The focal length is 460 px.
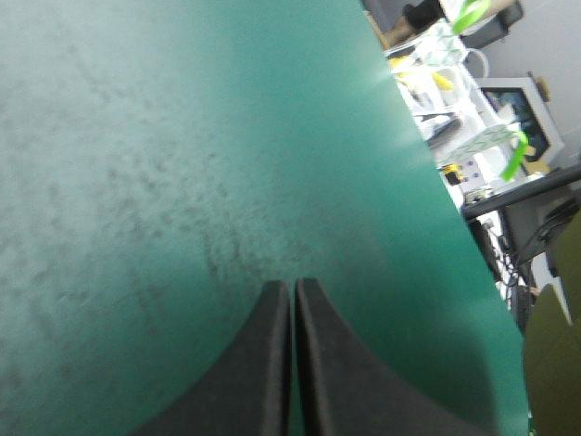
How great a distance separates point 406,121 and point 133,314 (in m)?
0.67

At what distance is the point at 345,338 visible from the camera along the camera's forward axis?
8.8 cm

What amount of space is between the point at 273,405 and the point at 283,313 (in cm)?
3.2

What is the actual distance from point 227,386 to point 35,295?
14.2 cm

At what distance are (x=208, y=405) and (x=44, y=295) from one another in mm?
146

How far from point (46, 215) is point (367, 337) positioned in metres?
0.26

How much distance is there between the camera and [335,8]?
0.72m

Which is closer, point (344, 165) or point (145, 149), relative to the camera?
point (145, 149)

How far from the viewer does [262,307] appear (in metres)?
0.10

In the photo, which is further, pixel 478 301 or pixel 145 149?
pixel 478 301

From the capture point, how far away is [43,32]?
231 mm

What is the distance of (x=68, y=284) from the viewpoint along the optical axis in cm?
19.5

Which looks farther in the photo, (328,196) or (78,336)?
(328,196)

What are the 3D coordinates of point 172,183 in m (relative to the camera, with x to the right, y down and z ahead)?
(-0.069, -0.020, 0.267)

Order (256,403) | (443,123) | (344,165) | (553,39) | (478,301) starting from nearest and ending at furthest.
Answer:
(256,403)
(344,165)
(478,301)
(443,123)
(553,39)

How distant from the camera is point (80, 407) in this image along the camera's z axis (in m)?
0.18

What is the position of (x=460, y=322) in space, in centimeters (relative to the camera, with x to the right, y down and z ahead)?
(21.1, 12.9, 58.5)

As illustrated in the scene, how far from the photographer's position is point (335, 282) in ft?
1.23

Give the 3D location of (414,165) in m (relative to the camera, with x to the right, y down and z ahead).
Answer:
(0.194, -0.082, 0.718)

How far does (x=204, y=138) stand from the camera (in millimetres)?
307

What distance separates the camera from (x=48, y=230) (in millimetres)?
197

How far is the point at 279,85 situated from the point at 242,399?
395 mm

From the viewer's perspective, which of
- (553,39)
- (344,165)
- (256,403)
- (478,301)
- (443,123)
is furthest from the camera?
(553,39)
